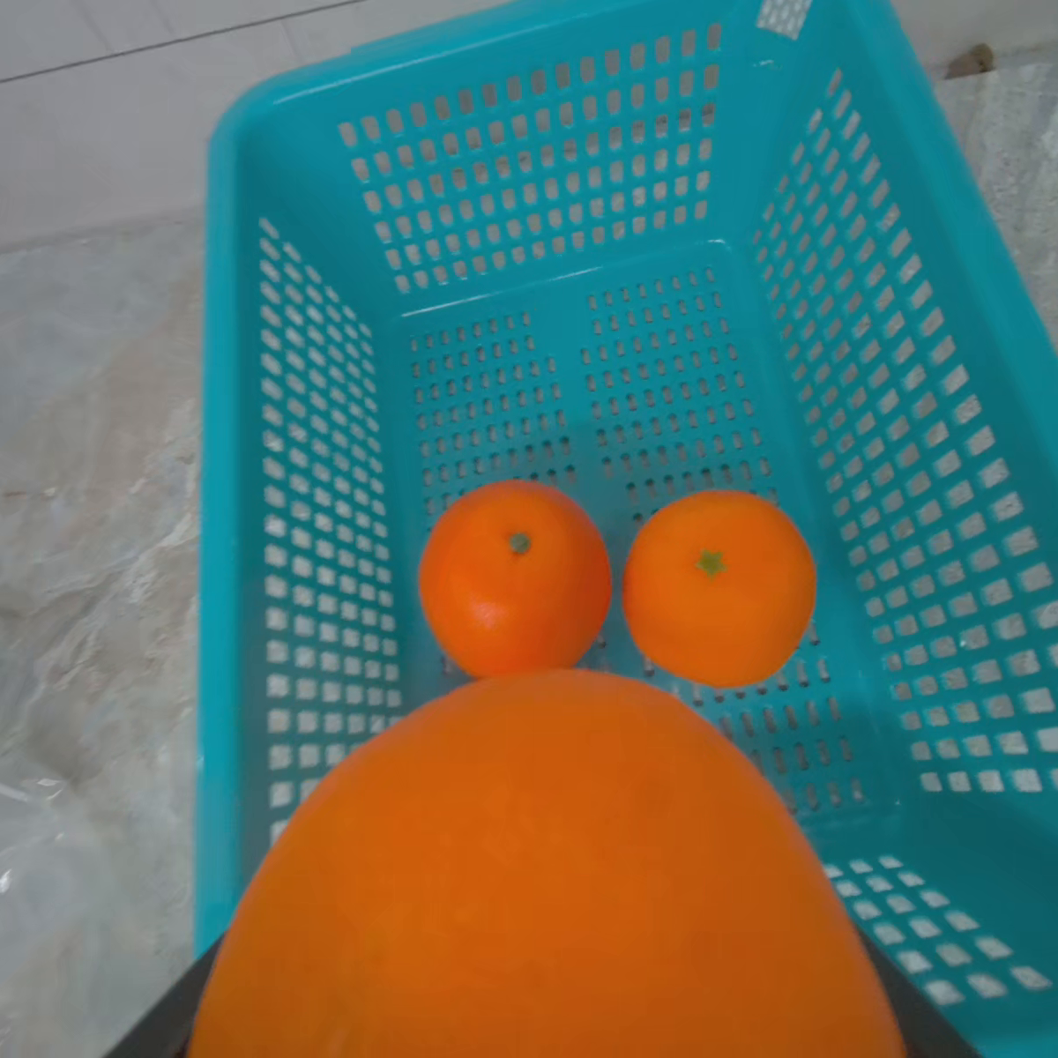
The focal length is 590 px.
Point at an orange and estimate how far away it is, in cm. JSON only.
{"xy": [718, 582], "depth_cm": 21.4}
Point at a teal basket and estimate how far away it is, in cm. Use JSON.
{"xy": [606, 248], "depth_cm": 32.3}
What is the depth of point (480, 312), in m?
0.335
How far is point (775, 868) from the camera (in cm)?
6.4
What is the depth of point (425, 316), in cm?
33.9
